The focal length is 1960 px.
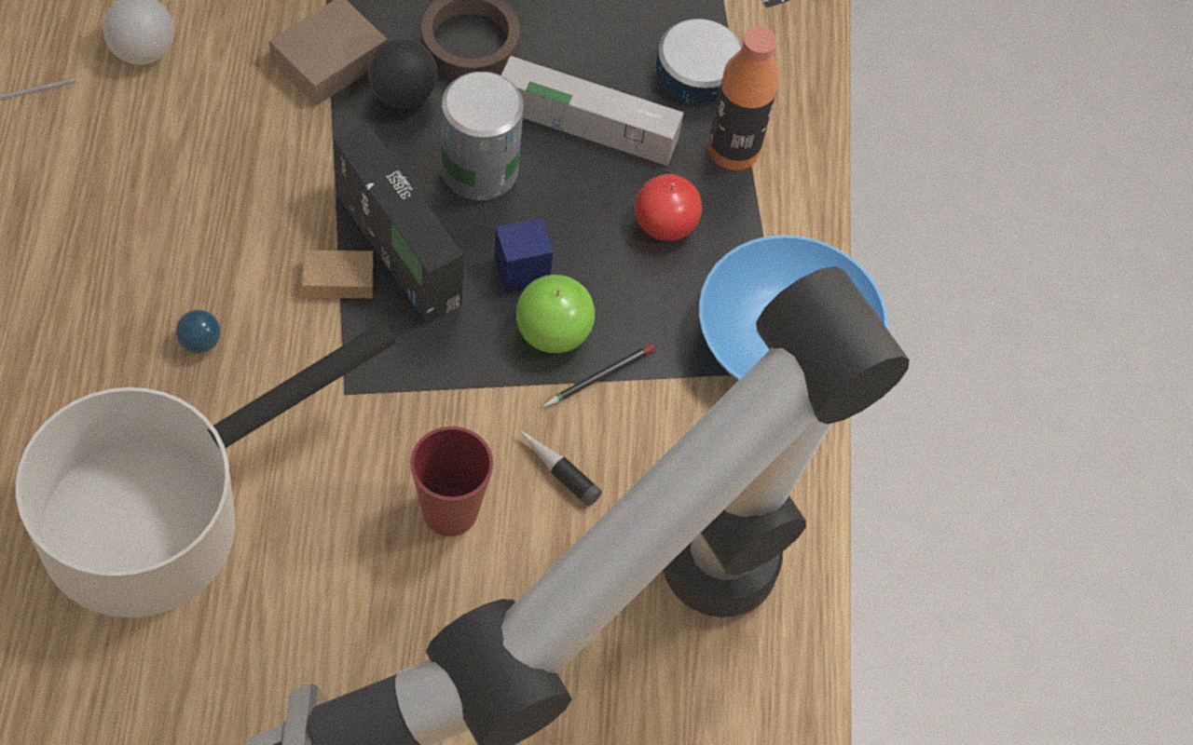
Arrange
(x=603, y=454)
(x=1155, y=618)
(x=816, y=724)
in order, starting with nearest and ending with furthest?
1. (x=816, y=724)
2. (x=603, y=454)
3. (x=1155, y=618)

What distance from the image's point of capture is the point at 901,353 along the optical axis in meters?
1.380

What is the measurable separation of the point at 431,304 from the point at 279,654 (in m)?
0.347

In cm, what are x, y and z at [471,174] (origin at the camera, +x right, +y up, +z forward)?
(-11.7, 18.4, 182.3)

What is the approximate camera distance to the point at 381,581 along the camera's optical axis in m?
1.668

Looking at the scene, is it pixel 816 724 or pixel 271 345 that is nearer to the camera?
pixel 816 724

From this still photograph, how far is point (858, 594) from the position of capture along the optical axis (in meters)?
2.354

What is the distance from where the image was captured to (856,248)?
2.597 meters

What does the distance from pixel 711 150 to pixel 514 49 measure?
220 mm

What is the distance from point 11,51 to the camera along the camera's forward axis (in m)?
1.906

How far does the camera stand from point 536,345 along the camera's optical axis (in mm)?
1758

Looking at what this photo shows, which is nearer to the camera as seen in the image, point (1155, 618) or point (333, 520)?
point (333, 520)

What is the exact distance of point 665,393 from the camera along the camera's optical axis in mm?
1779

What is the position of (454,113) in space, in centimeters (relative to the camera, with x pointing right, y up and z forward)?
(-12.9, 23.5, 177.6)

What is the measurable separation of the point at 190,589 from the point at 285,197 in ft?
1.351

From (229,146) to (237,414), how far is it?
0.357 meters

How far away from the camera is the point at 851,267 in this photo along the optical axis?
1809 mm

